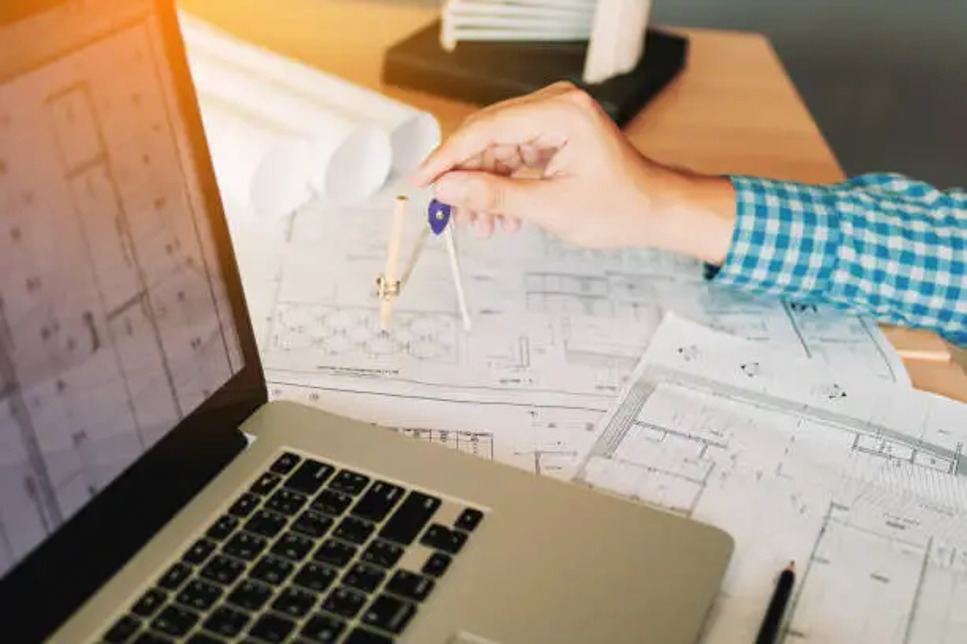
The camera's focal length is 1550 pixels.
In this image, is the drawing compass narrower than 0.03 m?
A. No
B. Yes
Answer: A
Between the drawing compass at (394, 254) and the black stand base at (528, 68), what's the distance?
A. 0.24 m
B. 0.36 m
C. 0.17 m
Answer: B
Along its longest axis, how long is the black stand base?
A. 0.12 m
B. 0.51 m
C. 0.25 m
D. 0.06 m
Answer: C
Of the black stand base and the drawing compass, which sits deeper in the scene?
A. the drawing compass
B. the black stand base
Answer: B
